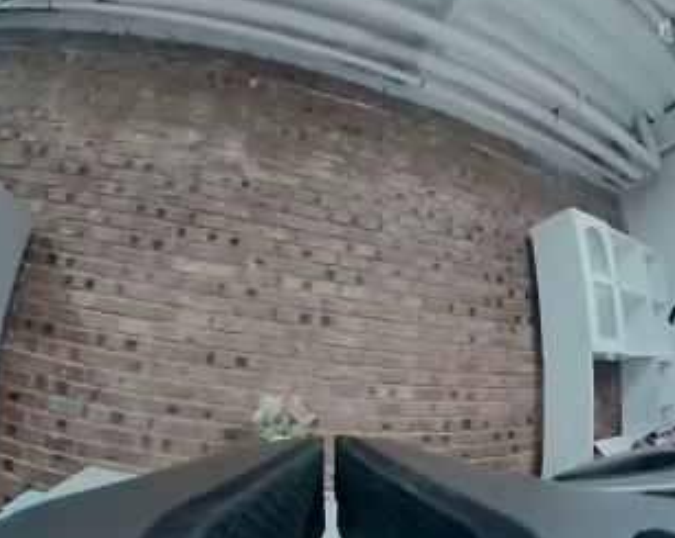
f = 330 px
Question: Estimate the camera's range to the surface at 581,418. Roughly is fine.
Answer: It's 4 ft away.

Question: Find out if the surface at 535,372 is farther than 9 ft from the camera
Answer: Nope

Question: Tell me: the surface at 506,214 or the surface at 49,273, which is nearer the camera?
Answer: The surface at 49,273 sits closer.

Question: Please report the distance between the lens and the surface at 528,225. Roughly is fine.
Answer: About 6 ft.

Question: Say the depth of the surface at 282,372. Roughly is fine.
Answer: It's roughly 4 ft from the lens.

